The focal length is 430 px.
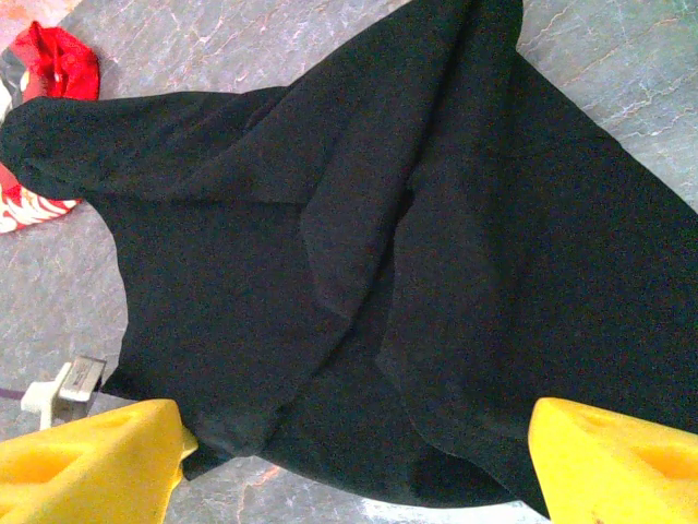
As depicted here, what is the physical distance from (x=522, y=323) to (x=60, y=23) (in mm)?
634

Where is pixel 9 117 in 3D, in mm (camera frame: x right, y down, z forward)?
(-366, -150, 449)

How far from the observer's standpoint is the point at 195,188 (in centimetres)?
33.4

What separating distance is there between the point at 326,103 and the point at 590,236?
0.171m

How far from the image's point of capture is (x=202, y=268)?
14.17 inches

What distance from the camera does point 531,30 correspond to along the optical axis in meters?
0.239

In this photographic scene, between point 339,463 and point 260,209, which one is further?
point 260,209

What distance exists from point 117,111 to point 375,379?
356mm

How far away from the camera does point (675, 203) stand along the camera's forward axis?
7.82 inches

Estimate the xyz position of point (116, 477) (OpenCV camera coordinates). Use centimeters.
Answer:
(-3.9, 3.6, 7.0)

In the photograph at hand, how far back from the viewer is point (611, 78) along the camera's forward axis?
219mm

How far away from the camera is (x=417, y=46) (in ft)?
0.763

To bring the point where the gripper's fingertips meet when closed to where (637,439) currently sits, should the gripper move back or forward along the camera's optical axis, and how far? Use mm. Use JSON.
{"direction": "back", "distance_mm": 22}

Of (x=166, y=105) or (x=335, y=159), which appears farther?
(x=166, y=105)

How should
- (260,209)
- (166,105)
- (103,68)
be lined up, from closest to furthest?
(260,209)
(166,105)
(103,68)

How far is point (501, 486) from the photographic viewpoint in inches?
8.83

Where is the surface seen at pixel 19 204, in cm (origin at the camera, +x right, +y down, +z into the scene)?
(-38.7, -6.2, 48.8)

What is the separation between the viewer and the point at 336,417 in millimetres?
286

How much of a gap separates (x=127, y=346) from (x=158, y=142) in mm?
195

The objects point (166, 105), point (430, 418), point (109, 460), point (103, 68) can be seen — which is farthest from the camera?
point (103, 68)

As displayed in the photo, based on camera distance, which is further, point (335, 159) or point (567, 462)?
point (335, 159)

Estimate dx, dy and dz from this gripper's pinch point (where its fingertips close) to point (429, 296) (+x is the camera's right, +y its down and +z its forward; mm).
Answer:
(42, -14, 145)

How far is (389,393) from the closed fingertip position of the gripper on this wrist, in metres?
0.182

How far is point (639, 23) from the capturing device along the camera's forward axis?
21.3cm

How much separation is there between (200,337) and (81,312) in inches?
8.36

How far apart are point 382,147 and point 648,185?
13.7 cm

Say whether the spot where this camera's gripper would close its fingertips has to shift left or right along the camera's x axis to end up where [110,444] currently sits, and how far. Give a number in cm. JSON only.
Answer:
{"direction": "left", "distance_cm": 4.1}
